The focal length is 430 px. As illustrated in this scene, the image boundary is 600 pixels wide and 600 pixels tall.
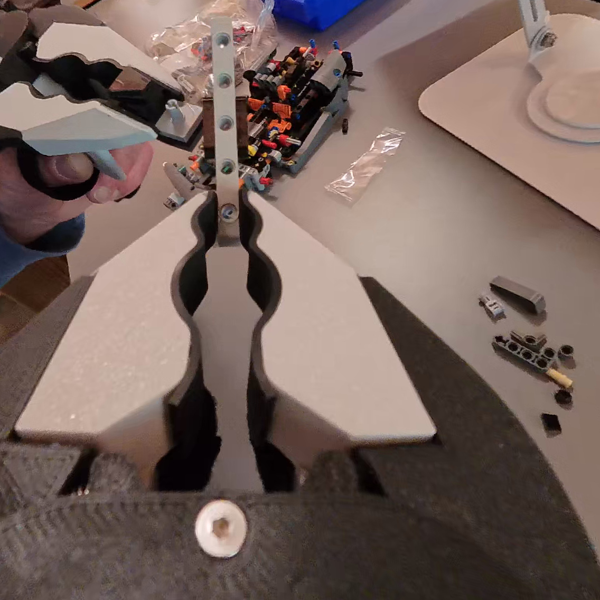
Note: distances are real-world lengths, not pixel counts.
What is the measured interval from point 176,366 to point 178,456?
10.20 inches

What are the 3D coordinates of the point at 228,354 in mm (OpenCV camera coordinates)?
(-60, 40, 343)

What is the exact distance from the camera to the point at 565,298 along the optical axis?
0.31m

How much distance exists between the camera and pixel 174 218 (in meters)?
0.11

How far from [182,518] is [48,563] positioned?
0.59 inches

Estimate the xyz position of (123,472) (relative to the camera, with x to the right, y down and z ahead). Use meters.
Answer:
(-0.025, 0.023, 0.059)

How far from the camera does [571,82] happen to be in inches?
14.40

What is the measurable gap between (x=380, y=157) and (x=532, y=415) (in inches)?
9.11

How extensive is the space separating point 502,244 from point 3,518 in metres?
0.34

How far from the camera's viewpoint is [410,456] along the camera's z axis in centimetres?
6.9

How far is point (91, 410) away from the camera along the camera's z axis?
0.214 feet

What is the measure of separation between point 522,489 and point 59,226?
0.35 m

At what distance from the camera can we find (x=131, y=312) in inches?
3.19

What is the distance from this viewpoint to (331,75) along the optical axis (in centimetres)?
39.9

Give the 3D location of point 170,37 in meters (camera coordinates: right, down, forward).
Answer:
(-0.192, -0.391, 0.555)

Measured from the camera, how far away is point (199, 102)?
496 millimetres

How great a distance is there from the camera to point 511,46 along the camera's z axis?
0.41 m
